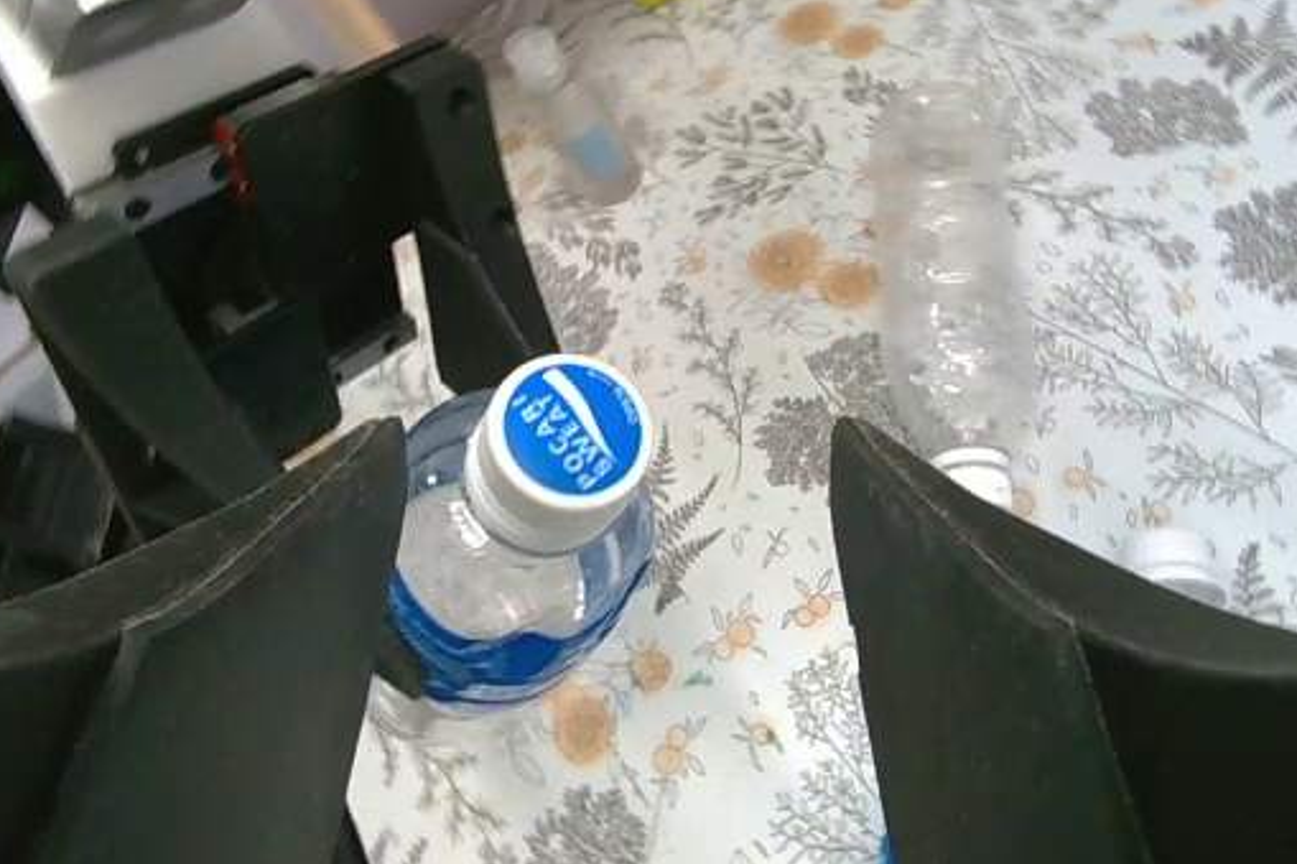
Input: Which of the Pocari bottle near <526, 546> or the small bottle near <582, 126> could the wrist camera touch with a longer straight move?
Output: the small bottle
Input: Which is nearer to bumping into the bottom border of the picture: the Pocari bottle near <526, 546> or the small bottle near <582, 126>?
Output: the Pocari bottle
